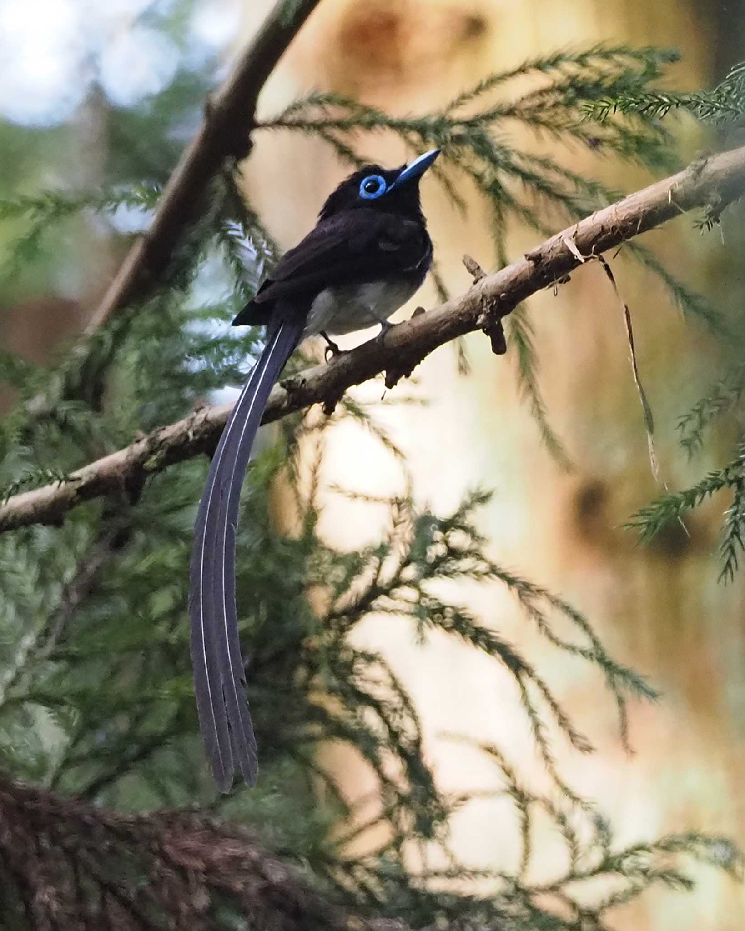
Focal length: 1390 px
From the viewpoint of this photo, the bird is 64 centimeters away.
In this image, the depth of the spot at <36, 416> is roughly 71 centimeters.
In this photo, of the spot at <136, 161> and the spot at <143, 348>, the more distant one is the spot at <136, 161>.
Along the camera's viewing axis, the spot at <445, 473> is 96 centimeters out.
